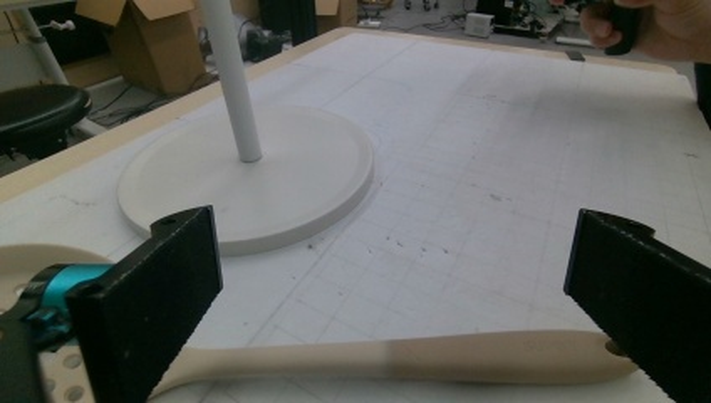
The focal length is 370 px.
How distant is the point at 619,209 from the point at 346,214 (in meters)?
0.205

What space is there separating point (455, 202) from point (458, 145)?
0.297 ft

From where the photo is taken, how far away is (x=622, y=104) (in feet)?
1.356

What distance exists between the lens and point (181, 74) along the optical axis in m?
2.071

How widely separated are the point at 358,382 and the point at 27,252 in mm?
177

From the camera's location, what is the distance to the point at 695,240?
9.59 inches

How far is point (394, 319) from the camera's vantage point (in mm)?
199

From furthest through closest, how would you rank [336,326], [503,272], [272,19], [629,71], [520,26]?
[520,26] > [272,19] > [629,71] > [503,272] > [336,326]

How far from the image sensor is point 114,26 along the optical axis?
1957mm

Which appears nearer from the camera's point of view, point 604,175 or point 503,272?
point 503,272

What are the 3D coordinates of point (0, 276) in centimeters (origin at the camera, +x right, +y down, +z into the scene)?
(-17.2, 3.6, 17.5)

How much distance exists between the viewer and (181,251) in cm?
7.7

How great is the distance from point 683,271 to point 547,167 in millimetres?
277

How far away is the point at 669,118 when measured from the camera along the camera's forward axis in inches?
15.10

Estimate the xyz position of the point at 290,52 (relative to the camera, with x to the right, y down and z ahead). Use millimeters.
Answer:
(-107, -244, 597)

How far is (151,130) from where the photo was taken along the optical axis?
15.10 inches

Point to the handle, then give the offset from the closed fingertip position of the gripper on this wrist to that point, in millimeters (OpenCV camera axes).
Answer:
(403, 356), offset (12, 64, 54)

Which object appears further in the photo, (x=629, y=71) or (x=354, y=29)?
(x=354, y=29)
